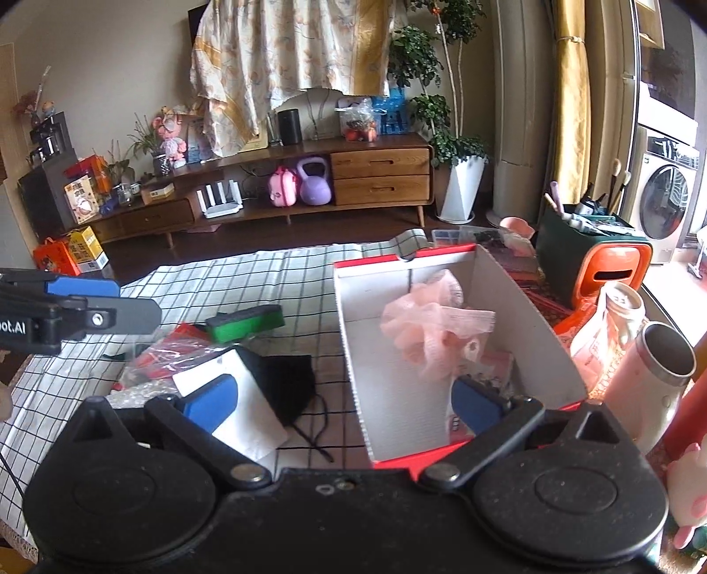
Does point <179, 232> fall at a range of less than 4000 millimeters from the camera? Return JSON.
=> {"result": true}
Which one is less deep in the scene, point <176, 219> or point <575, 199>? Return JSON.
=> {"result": "point <575, 199>"}
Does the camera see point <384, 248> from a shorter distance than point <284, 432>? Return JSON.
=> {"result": false}
